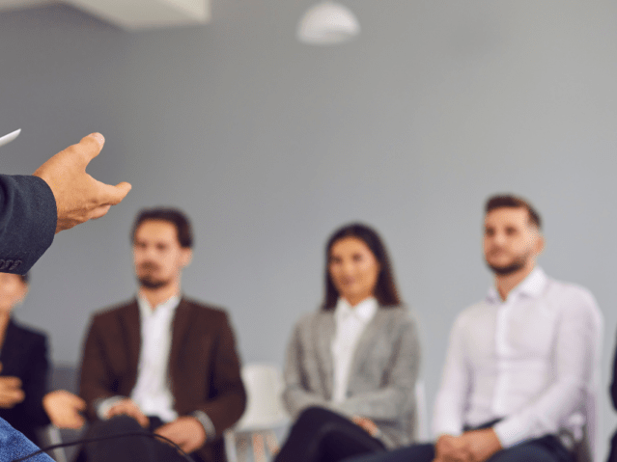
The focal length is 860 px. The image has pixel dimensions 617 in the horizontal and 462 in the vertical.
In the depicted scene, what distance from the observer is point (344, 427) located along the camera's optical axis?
294cm

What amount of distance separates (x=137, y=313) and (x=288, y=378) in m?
0.69

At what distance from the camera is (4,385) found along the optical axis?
12.0ft

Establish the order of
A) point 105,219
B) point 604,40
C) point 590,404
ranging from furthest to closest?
point 105,219 → point 604,40 → point 590,404

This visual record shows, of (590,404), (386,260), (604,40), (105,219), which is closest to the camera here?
(590,404)

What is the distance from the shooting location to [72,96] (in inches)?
219

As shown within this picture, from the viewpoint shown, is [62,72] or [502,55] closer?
[502,55]

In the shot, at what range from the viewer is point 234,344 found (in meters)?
3.54

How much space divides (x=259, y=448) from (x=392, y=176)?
168cm

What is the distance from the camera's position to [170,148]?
5.35 meters

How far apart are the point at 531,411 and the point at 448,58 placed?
249 centimetres

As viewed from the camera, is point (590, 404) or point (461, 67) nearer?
point (590, 404)

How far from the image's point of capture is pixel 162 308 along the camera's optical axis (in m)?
3.65

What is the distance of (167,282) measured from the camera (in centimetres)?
363

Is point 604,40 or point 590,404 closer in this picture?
point 590,404

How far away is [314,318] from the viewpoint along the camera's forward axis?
12.0ft

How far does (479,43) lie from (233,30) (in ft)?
4.89

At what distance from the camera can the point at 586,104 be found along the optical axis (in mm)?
4548

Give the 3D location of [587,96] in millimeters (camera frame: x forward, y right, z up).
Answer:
(4549, 1471, 707)

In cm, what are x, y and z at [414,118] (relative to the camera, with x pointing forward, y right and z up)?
(486, 60, 63)

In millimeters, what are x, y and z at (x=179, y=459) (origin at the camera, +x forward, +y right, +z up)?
(2936, -440, -778)

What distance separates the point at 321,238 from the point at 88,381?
1.82 metres

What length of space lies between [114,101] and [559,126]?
2724mm
